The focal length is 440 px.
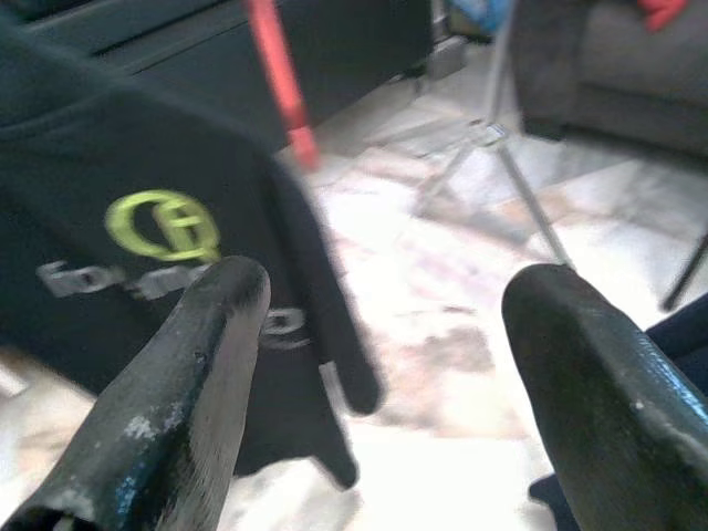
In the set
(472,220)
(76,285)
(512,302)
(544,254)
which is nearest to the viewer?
(512,302)

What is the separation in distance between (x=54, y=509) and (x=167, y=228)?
0.225m

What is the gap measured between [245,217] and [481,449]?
653 mm

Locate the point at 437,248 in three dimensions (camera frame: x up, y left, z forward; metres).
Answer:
(0.052, -0.191, 1.057)

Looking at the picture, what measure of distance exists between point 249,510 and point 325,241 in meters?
0.654

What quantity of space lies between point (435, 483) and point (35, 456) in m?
0.763

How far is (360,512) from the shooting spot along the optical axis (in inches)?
27.87

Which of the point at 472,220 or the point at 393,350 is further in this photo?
the point at 472,220

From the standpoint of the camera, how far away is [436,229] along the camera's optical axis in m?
1.101

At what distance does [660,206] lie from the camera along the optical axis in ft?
3.371

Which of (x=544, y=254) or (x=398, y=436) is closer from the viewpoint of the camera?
(x=398, y=436)

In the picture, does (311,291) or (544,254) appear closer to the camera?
(311,291)

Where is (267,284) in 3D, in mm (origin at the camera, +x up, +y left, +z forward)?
(-3, 21, 105)

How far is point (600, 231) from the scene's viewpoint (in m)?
1.014

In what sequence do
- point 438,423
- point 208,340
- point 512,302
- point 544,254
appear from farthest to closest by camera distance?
point 544,254 > point 438,423 > point 512,302 > point 208,340

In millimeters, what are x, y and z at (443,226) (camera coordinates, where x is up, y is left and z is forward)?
(109, -214, 1107)

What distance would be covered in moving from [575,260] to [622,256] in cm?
9.6

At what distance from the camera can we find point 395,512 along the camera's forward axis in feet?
2.296

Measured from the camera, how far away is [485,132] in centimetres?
84.4

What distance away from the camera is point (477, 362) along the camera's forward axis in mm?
851

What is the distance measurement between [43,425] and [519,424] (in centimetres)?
93.1

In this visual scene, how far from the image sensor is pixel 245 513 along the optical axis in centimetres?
73.4

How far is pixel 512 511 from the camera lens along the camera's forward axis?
26.70 inches
